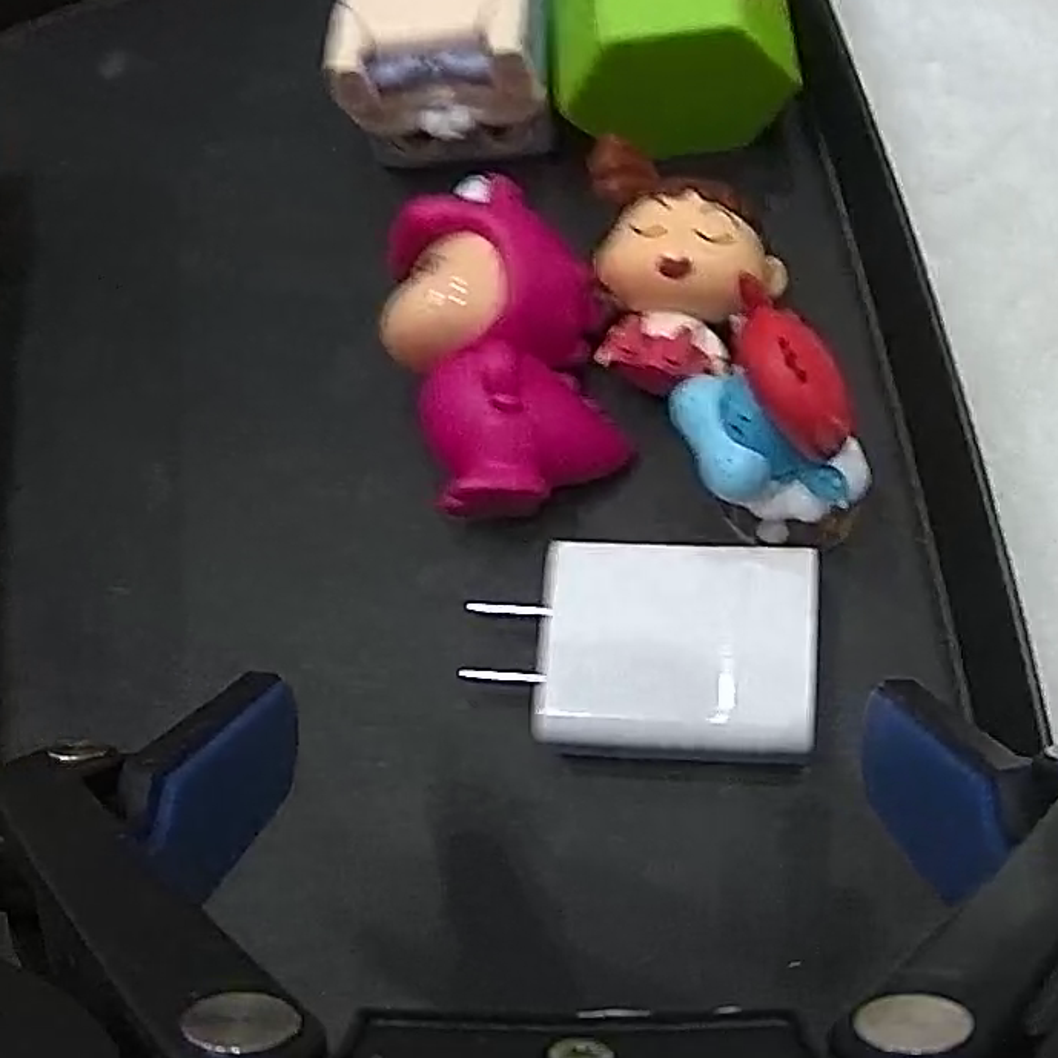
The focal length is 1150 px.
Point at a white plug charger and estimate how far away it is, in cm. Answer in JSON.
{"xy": [679, 653], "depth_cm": 17.9}
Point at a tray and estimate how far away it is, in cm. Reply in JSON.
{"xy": [177, 269], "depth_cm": 24.9}
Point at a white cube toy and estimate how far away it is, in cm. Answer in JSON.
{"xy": [436, 42], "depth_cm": 21.6}
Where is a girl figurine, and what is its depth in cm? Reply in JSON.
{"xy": [679, 284], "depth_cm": 20.1}
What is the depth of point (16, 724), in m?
0.21
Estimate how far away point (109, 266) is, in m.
0.25
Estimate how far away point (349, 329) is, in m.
0.23
